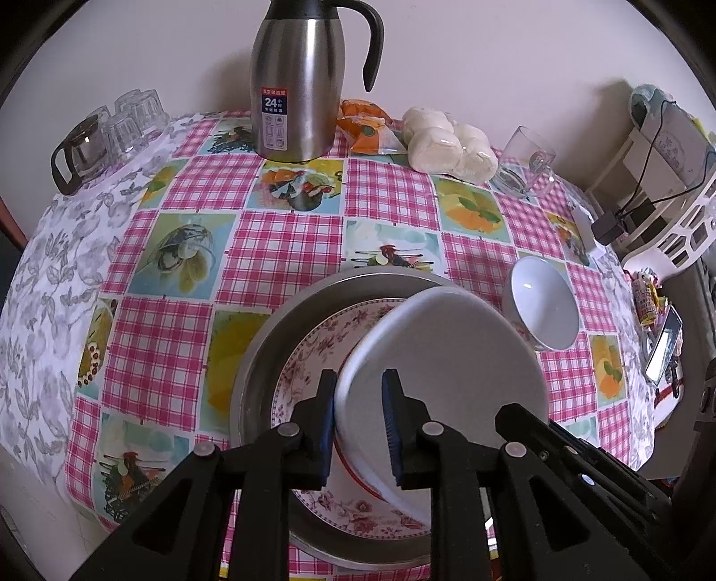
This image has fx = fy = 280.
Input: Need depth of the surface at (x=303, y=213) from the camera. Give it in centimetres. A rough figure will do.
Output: 31 centimetres
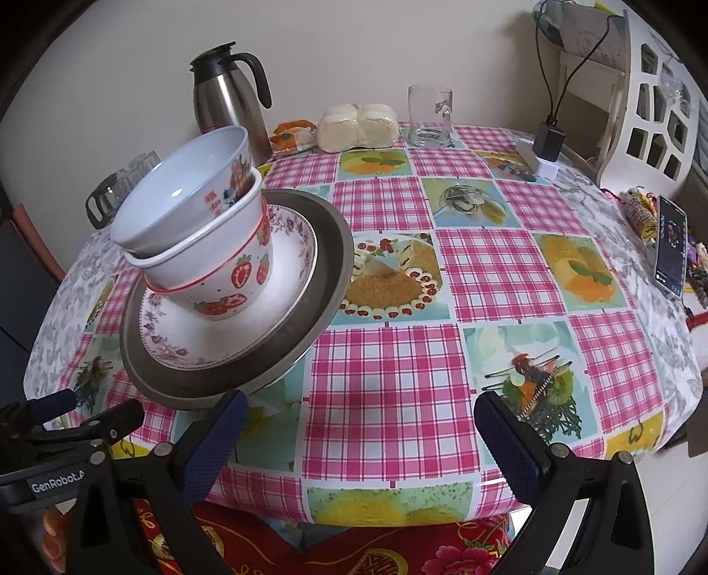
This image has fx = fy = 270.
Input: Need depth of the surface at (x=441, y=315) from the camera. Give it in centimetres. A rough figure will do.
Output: 23 centimetres
